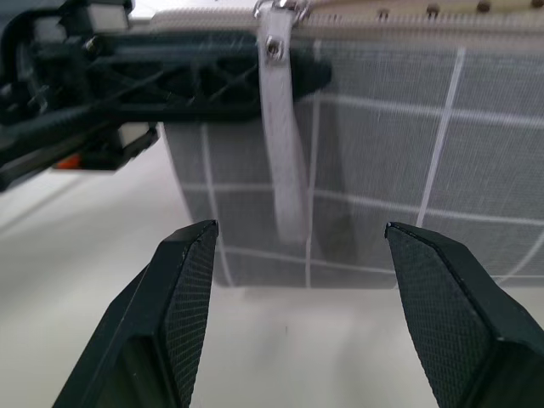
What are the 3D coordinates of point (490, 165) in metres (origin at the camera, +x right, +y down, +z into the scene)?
(0.083, -0.015, 0.124)

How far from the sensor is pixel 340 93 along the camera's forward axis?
114 mm

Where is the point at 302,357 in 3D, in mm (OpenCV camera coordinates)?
(16, 74, 163)

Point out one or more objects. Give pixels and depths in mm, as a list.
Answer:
- pull strap (280, 153): 104 mm

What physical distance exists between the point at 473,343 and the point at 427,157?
0.08 meters

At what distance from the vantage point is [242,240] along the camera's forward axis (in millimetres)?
158

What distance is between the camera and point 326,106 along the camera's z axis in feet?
0.38

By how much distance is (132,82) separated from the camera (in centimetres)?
10.1

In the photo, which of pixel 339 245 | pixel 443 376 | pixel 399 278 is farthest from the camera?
pixel 339 245

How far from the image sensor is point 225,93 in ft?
0.34

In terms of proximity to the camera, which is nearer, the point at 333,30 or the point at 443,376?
the point at 443,376

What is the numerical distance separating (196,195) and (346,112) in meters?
0.07

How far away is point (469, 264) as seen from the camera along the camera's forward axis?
0.07m

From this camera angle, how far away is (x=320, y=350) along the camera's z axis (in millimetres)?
164

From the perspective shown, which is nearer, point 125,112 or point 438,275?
point 438,275

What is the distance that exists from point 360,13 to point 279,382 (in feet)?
0.50

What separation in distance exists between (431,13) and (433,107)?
0.03 metres

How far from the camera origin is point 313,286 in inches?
7.12
